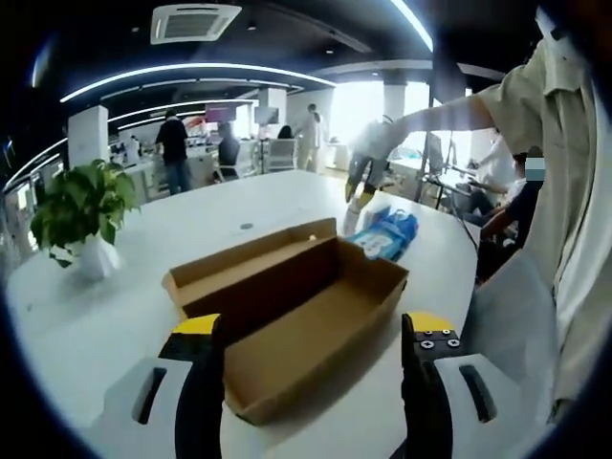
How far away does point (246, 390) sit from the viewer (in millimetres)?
181

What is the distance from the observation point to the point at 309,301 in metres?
0.337

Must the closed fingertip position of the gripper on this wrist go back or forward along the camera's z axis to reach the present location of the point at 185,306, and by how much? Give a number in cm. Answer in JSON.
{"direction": "forward", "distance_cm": 7.3}

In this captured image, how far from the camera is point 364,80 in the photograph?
13.759 ft

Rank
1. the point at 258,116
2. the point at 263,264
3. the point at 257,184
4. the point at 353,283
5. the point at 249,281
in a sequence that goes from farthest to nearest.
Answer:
the point at 258,116 → the point at 257,184 → the point at 263,264 → the point at 353,283 → the point at 249,281

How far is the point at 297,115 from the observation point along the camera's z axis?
18.380 ft

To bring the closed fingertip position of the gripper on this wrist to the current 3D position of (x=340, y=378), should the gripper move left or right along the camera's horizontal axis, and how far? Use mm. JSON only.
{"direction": "right", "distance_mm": 39}

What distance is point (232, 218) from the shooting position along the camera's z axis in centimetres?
63.3

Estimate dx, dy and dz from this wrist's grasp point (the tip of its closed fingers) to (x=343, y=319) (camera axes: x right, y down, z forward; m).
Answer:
(0.052, 0.100, 0.178)

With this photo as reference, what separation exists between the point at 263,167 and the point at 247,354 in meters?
3.253

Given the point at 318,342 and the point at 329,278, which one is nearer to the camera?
the point at 318,342

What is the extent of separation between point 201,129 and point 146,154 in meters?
1.859

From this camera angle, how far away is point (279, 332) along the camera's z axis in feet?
0.901

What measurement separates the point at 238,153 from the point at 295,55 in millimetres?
3245

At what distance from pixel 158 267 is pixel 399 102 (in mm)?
5360

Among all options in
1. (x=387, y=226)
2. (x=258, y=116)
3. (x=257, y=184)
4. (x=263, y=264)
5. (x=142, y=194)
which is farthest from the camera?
(x=258, y=116)

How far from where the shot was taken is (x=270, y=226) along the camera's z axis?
592 millimetres

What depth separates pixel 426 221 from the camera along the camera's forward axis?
677 mm

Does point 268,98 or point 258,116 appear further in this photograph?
point 268,98

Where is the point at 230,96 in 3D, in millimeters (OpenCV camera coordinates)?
(-2672, -4259, 5140)

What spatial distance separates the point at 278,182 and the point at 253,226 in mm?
526

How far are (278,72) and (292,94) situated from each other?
1.979m

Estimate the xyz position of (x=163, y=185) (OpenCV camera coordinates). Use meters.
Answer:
(-2.149, -0.597, 2.281)

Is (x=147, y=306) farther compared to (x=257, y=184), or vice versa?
(x=257, y=184)

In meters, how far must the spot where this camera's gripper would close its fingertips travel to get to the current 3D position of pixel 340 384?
0.176

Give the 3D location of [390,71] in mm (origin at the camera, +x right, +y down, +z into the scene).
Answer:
(1772, -3581, 3346)

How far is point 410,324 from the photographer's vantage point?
0.094 meters
